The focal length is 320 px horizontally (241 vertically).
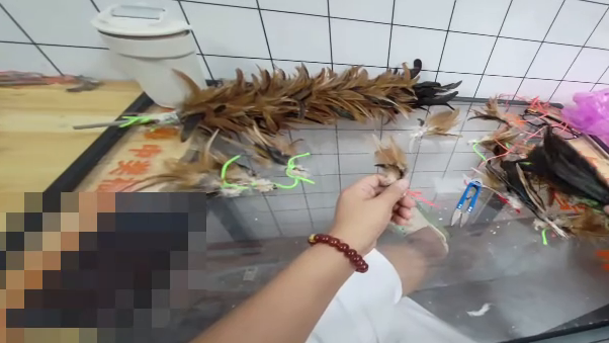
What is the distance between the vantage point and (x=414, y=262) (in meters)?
0.79

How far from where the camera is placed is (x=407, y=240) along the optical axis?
30.91 inches

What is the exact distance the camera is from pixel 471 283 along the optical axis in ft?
3.36

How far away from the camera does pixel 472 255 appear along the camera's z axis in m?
1.08

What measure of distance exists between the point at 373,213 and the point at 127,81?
53.7 cm

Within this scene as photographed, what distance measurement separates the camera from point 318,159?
0.89 m

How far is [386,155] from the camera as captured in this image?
0.36 meters

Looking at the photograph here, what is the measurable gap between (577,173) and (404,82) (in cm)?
36.4

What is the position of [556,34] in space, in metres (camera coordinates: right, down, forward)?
(0.447, -0.352, 0.477)

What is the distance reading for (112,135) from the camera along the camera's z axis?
55.9 cm

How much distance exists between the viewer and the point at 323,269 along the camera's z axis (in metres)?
0.29

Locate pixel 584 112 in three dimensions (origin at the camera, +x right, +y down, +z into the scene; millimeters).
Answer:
(530, -163, 487)

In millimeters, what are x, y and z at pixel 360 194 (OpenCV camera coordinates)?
(54, 32, 341)

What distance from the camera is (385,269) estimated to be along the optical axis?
460mm
